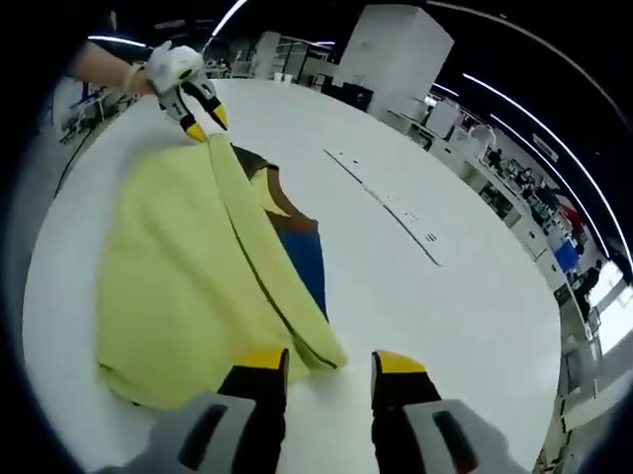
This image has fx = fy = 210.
Which of pixel (338,75) or the pale strip near (391,202) is the shorter distance from the camera?

the pale strip near (391,202)

How far away does pixel (400,193) sit from the point where this was shot?

34.2 centimeters

Estimate the camera's range to pixel (234,282).

14.2 centimeters

Estimate depth: pixel (201,249).

15.2 centimeters

What is the true 3D distance from pixel (347,211) to the pale strip near (391,202)?

9.5 centimeters

Pick the nearer of pixel (347,211) and pixel (471,251).

pixel (347,211)

What's the distance to pixel (356,122) from the camera position?

64.6 centimeters

